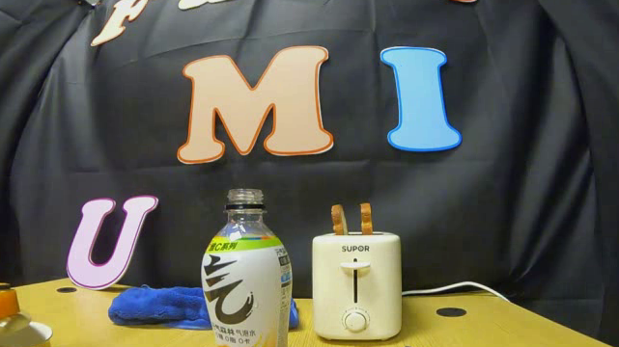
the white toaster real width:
12.1 centimetres
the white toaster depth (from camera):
39.5 centimetres
